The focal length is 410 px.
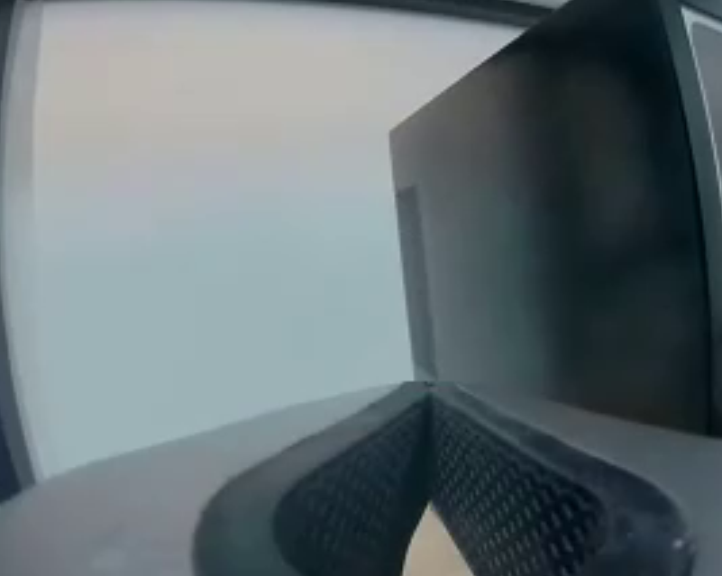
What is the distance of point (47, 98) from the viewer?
0.75 metres

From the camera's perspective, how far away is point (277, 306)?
0.91 metres

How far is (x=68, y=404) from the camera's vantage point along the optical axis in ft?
2.69

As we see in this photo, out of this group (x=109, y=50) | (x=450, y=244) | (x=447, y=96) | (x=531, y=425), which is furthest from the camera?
(x=109, y=50)

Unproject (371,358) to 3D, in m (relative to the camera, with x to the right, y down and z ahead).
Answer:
(0.024, 0.164, 0.971)

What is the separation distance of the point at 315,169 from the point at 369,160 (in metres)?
0.13

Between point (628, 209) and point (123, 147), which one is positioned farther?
point (123, 147)

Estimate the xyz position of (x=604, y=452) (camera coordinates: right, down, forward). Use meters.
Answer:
(0.046, 0.035, 0.073)

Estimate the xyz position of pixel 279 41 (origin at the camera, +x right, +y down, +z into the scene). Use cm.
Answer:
(-21.1, -57.6, 86.1)

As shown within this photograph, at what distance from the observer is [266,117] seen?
34.29 inches

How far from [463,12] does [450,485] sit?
47.80 inches

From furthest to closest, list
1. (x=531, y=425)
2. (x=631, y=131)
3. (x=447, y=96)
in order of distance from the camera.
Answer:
(x=447, y=96) → (x=631, y=131) → (x=531, y=425)

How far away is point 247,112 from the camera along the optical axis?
0.86m

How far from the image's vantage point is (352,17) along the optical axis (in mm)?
899

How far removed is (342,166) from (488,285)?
699 millimetres

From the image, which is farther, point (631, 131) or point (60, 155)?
point (60, 155)

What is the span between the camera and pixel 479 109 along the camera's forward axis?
0.869 ft

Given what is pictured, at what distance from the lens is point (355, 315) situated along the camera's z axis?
954mm

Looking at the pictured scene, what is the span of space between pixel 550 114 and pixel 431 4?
992mm

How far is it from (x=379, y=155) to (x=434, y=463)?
0.91 meters

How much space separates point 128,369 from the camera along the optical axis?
84.4 centimetres

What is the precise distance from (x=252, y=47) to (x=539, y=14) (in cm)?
90.2

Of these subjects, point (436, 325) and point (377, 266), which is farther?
point (377, 266)
